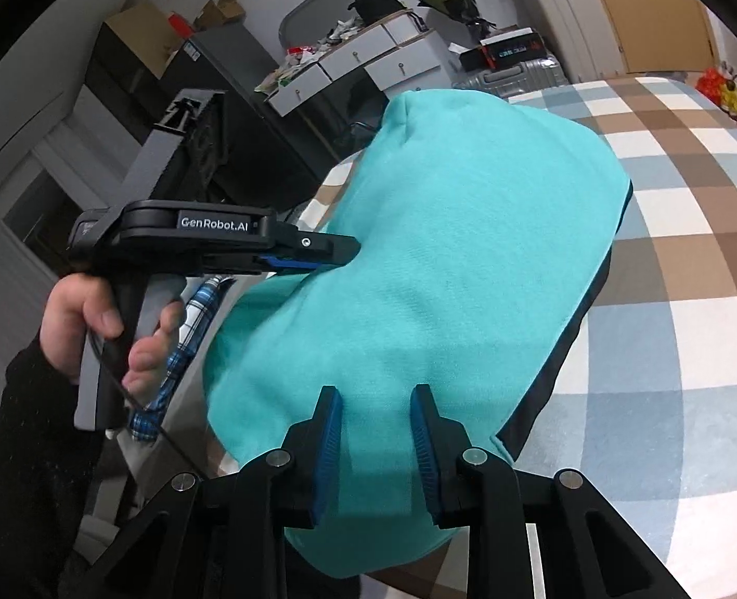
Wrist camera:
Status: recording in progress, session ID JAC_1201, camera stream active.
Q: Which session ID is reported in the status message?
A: The reported session ID is JAC_1201.
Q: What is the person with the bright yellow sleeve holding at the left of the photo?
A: The sleeve is black rather than bright yellow, and the hand is holding a gripper device.
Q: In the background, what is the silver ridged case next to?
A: A white desk with drawers
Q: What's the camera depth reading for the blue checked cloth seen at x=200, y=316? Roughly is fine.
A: 38 cm.
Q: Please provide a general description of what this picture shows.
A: Two black grippers, one of them held by a person's hand, are handling a turquoise piece of fabric beside a checked surface in a cluttered room.
